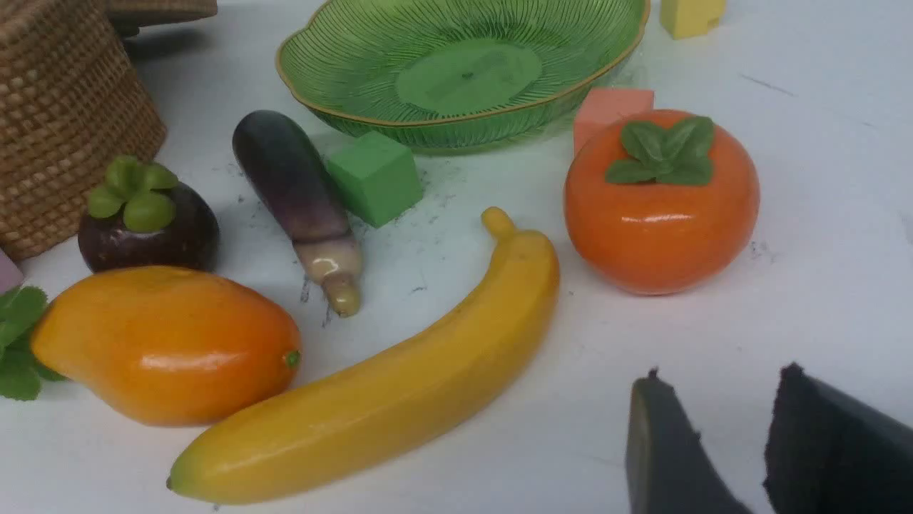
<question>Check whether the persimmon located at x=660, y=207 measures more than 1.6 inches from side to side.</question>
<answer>Yes.</answer>
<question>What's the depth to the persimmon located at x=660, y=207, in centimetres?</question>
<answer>Around 25.5 centimetres.</answer>
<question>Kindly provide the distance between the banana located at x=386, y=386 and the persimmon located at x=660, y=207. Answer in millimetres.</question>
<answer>Around 126 millimetres.</answer>
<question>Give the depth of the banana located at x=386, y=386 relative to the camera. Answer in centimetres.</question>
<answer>Around 23.0 centimetres.</answer>
